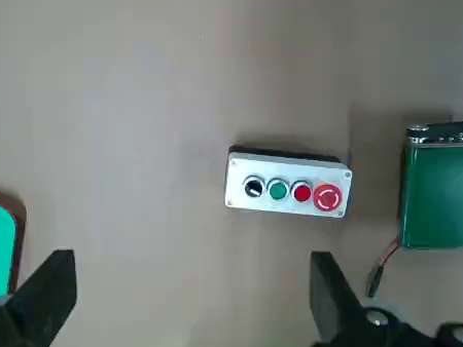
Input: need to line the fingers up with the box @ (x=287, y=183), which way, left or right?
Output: Right.
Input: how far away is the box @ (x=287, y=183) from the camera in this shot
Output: 54.6 cm.
